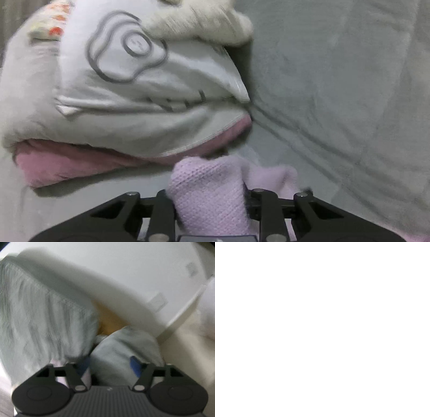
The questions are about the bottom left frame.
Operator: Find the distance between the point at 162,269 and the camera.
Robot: 31.1 cm.
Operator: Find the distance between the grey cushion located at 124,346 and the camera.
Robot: 26.3 cm.
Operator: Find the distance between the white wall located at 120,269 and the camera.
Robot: 31.5 cm.
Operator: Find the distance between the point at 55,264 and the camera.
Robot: 26.6 cm.
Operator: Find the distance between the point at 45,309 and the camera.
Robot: 22.8 cm.
